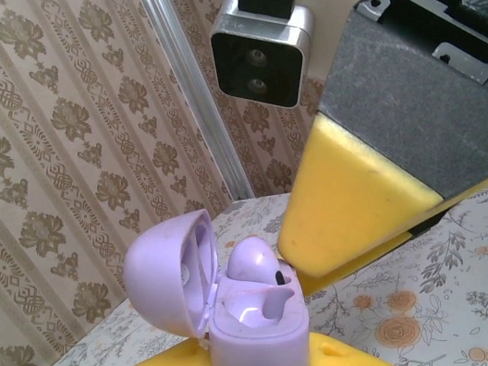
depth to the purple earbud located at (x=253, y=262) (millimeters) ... 89
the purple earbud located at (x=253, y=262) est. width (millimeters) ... 12
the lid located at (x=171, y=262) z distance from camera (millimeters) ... 67
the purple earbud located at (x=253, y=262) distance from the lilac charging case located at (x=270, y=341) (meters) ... 0.028
